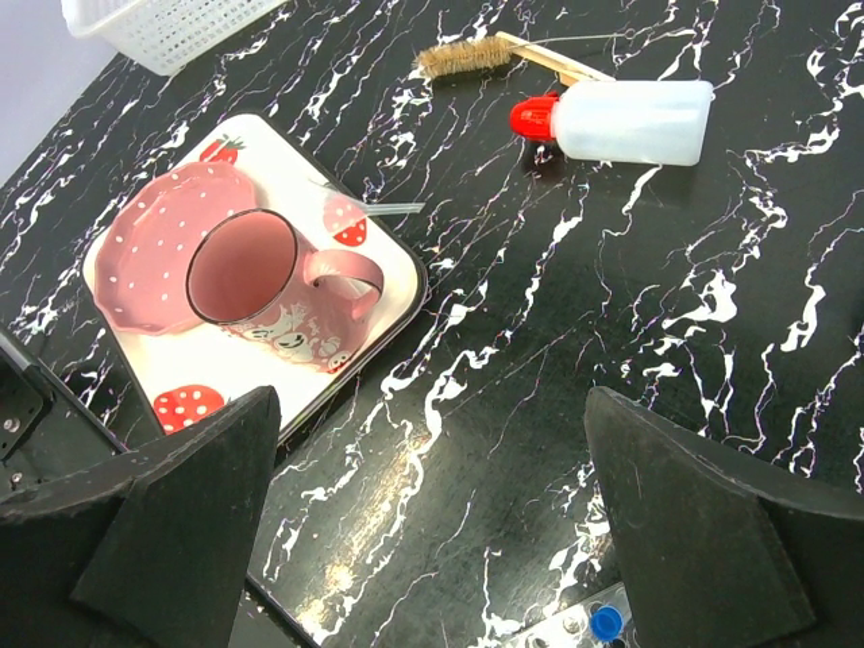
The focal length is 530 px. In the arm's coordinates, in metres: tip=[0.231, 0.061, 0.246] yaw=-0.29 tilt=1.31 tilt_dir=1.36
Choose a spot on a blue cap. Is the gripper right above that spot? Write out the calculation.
Blue cap: pixel (608, 624)
Where the gripper would land: (535, 496)
Offset right in the picture ≈ 0.038 m
Offset up in the picture ≈ -0.068 m
Picture right, in the arm's axes = (cos(yaw), sin(yaw)) = (cos(-0.29), sin(-0.29)) = (0.958, -0.286)
Picture up, in the arm's axes = (-sin(yaw), cos(yaw)) = (0.286, 0.958)
Move = offset right × picture right + offset up × picture up = 0.038 × (0.958, -0.286) + (-0.068) × (0.286, 0.958) = (0.017, -0.076) m
New position = tip + move = (0.231, 0.061) + (0.017, -0.076) = (0.248, -0.015) m
Length of the move = √(0.017² + (-0.076)²) = 0.078 m
Lined up (within 0.02 m)? 0.078 ≥ 0.02, so no
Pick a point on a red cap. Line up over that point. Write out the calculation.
Red cap: pixel (532, 114)
Where the gripper would land: (535, 496)
Offset right in the picture ≈ 0.028 m
Offset up in the picture ≈ 0.289 m
Picture right, in the arm's axes = (cos(yaw), sin(yaw)) = (cos(-0.29), sin(-0.29)) = (0.958, -0.286)
Picture up, in the arm's axes = (-sin(yaw), cos(yaw)) = (0.286, 0.958)
Move = offset right × picture right + offset up × picture up = 0.028 × (0.958, -0.286) + 0.289 × (0.286, 0.958) = (0.109, 0.269) m
New position = tip + move = (0.231, 0.061) + (0.109, 0.269) = (0.340, 0.330) m
Length of the move = √(0.109² + 0.269²) = 0.290 m
Already lined up (within 0.02 m)? 0.290 ≥ 0.02, so no
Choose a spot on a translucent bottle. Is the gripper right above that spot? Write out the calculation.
Translucent bottle: pixel (650, 122)
Where the gripper would land: (535, 496)
Offset right in the picture ≈ 0.110 m
Offset up in the picture ≈ 0.249 m
Picture right, in the arm's axes = (cos(yaw), sin(yaw)) = (cos(-0.29), sin(-0.29)) = (0.958, -0.286)
Picture up, in the arm's axes = (-sin(yaw), cos(yaw)) = (0.286, 0.958)
Move = offset right × picture right + offset up × picture up = 0.110 × (0.958, -0.286) + 0.249 × (0.286, 0.958) = (0.177, 0.207) m
New position = tip + move = (0.231, 0.061) + (0.177, 0.207) = (0.408, 0.268) m
Length of the move = √(0.177² + 0.207²) = 0.272 m
Lined up (within 0.02 m)? 0.272 ≥ 0.02, so no
